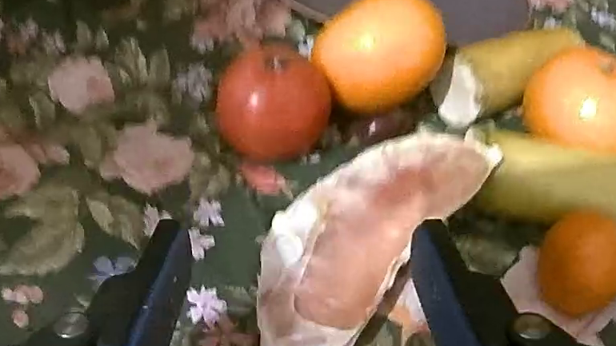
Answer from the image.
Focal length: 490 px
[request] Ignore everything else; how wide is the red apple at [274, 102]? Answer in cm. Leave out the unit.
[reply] 4.8
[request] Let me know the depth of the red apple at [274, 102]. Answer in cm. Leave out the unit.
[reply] 18.9
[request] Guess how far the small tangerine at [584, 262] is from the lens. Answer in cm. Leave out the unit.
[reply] 13.8
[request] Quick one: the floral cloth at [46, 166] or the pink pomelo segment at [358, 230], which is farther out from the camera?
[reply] floral cloth
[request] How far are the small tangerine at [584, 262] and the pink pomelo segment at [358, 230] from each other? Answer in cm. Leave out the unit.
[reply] 7.8
